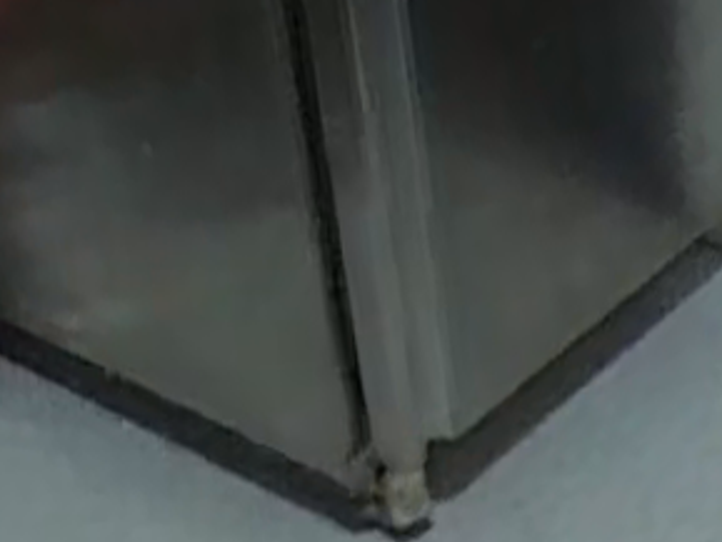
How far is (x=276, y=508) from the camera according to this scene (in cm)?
171.4

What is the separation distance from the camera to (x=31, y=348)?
6.346 feet

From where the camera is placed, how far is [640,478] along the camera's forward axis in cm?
171.6

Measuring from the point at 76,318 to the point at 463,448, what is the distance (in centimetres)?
50.7

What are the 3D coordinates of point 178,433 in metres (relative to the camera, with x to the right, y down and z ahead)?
(-0.187, 0.168, 1.820)

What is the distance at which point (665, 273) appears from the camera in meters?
1.848

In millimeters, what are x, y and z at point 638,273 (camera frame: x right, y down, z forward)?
(287, 2, 1808)

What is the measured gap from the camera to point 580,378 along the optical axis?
177.2cm

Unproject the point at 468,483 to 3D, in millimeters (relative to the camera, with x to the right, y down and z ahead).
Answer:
(105, 208, 1709)

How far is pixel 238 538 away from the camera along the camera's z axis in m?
1.728

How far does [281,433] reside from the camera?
162.2cm

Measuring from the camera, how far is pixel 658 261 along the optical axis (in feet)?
5.972

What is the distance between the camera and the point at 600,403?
179.2 centimetres
